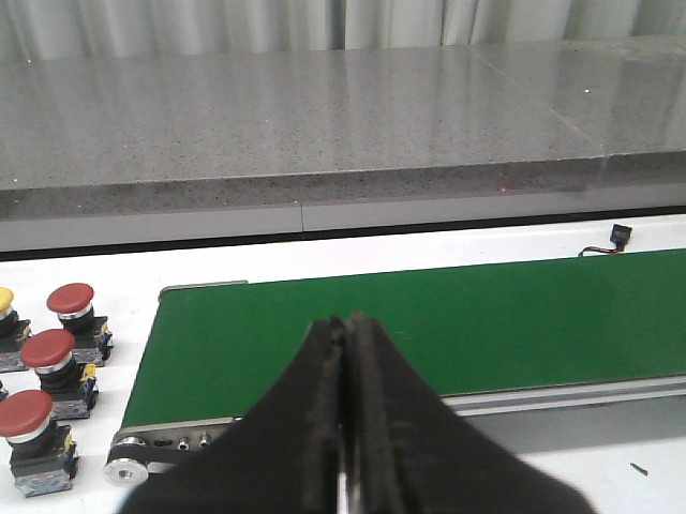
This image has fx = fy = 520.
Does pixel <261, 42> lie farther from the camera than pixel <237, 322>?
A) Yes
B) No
A
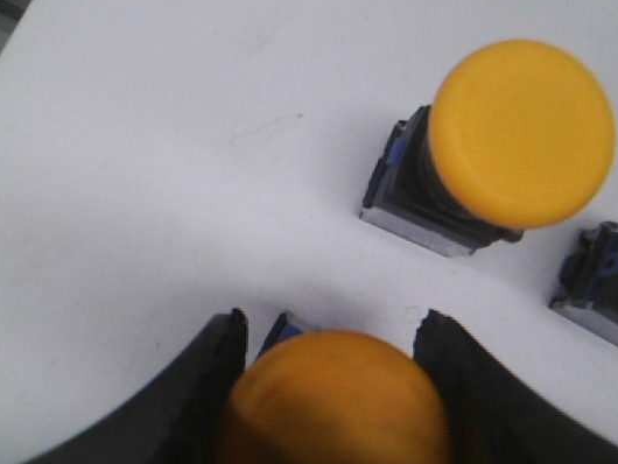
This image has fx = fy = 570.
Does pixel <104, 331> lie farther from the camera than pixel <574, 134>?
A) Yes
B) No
A
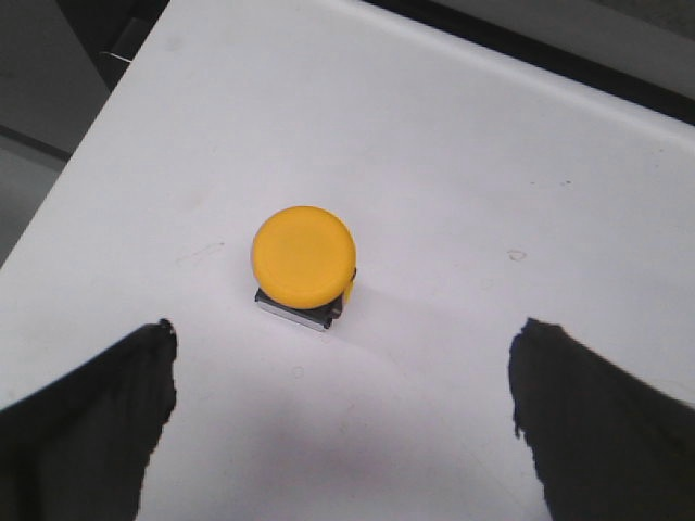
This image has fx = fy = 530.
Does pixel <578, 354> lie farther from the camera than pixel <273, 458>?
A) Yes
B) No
B
